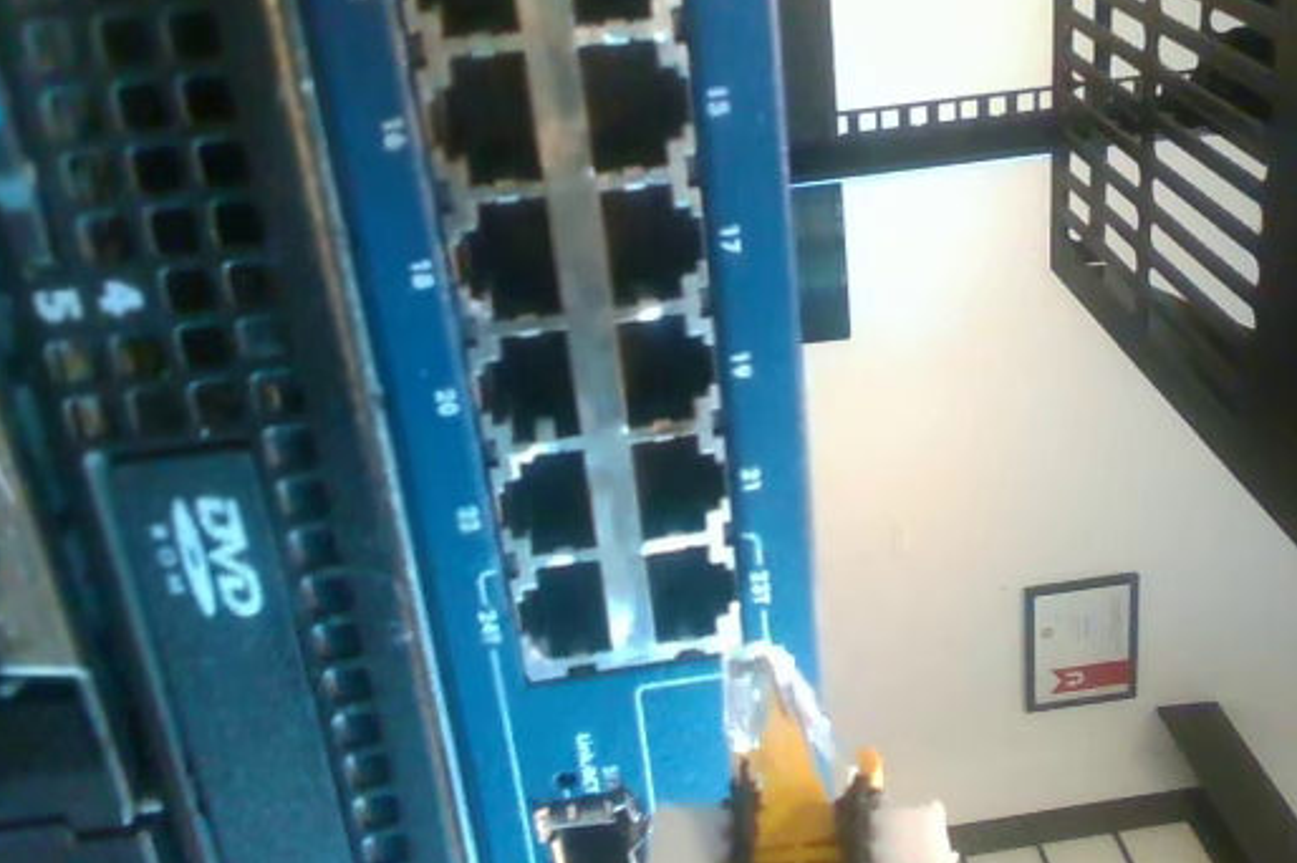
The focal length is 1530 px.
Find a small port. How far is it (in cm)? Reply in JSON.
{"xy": [634, 94], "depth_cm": 15.1}
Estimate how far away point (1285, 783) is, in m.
3.997
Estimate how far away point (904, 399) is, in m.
3.363
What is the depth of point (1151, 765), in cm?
414.1
